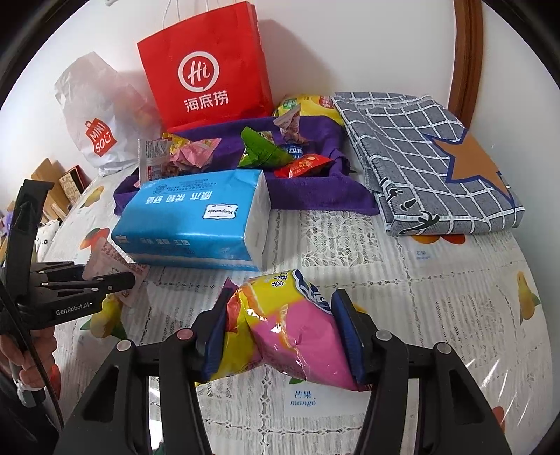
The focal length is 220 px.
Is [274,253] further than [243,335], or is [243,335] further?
[274,253]

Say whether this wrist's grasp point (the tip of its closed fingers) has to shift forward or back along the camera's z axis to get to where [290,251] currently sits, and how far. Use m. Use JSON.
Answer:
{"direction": "forward", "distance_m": 0.075}

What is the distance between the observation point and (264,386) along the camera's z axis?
0.127m

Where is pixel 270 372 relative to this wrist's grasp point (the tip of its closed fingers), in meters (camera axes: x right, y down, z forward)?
(-0.011, 0.060, 0.005)

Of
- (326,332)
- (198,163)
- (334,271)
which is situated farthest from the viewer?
(198,163)

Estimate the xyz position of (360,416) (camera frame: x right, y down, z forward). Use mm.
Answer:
(53, 124, 104)

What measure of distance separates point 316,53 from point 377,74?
0.467 ft

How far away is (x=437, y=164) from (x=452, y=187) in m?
0.051

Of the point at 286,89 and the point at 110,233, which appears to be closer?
the point at 110,233

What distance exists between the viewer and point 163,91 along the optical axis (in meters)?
0.301

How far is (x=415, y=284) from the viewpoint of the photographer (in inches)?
6.55

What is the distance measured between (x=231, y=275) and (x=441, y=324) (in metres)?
0.195

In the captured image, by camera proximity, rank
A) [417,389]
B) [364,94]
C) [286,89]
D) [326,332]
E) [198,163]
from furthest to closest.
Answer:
[286,89]
[364,94]
[198,163]
[417,389]
[326,332]

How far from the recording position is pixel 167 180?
20.4cm

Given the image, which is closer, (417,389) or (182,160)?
(417,389)

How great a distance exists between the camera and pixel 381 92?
13.47 inches

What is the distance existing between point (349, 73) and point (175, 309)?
52.2 centimetres

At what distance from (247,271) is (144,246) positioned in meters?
0.103

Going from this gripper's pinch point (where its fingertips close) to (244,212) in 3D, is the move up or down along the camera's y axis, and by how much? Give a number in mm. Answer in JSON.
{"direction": "up", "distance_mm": 56}

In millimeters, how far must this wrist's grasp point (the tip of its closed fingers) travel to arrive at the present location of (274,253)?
78

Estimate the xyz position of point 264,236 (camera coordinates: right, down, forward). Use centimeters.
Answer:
(-1.9, -0.2, 20.6)

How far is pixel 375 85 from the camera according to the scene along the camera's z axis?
36.6cm

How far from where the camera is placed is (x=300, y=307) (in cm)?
9.3

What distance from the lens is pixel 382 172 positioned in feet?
0.661

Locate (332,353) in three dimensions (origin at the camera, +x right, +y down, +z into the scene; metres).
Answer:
(0.020, 0.047, 0.078)

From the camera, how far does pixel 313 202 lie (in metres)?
0.229

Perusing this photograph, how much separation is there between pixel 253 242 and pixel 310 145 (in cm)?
21.5
